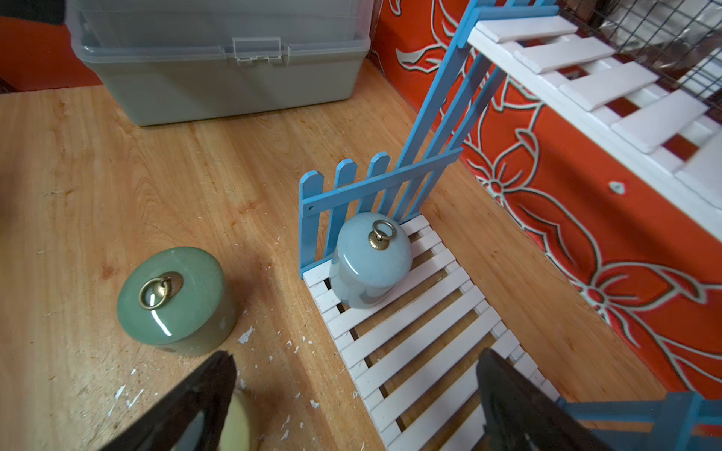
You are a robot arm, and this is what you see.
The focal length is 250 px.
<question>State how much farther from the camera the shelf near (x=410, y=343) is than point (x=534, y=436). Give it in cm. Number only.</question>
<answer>24.0</answer>
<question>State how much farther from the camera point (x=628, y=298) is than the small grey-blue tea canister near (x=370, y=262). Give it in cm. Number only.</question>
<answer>14.6</answer>
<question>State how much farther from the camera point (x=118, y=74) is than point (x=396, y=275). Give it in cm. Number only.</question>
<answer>8.3</answer>
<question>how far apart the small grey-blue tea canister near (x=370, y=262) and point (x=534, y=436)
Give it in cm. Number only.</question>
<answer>18.3</answer>
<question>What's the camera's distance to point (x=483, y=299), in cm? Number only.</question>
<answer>35.9</answer>
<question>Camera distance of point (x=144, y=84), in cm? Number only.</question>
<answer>35.5</answer>
